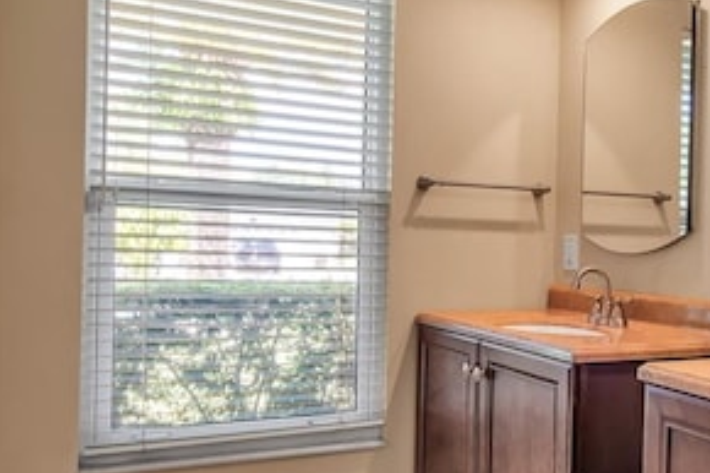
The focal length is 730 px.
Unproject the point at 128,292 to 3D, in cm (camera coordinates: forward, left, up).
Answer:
(231, 67, -17)

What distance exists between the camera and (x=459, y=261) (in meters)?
2.65

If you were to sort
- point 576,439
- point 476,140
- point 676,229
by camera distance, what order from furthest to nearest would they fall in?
point 476,140, point 676,229, point 576,439

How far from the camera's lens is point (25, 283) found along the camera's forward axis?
7.31 feet

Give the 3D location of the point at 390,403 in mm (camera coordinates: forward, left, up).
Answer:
(2570, -139, -594)

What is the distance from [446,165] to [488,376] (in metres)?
0.89

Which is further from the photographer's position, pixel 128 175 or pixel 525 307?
pixel 525 307

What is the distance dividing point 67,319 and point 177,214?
438mm

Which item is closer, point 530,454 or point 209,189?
point 530,454

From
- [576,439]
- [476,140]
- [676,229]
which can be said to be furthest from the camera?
[476,140]

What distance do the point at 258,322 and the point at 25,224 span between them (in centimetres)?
72

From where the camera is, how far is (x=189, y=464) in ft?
7.67

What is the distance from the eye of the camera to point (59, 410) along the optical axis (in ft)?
7.41

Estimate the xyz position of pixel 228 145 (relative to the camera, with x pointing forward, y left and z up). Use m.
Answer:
(2.40, 0.38, 0.28)

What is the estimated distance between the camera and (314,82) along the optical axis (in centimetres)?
249

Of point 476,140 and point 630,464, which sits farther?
point 476,140

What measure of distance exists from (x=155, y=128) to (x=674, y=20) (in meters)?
1.64

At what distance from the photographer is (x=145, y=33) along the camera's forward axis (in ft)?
7.66

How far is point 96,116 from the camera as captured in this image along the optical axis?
2.29 metres

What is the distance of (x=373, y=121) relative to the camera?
2.57 m

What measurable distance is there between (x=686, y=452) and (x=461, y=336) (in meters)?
1.00

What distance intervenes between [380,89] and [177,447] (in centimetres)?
136

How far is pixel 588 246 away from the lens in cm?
256
